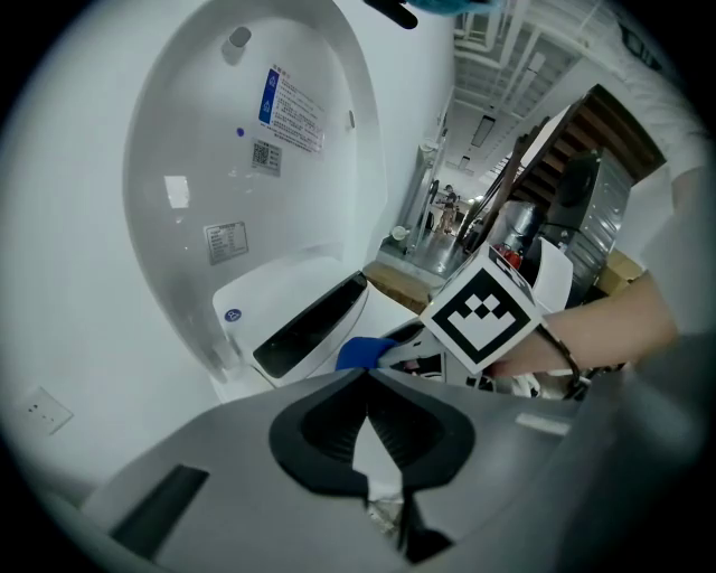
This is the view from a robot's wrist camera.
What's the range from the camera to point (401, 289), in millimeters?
1140 millimeters.
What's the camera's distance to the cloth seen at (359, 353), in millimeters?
187 millimeters.
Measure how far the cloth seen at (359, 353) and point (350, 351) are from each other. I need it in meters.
0.015 meters.
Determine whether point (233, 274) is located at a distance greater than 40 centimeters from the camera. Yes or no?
No.
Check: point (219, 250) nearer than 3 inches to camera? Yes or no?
No.
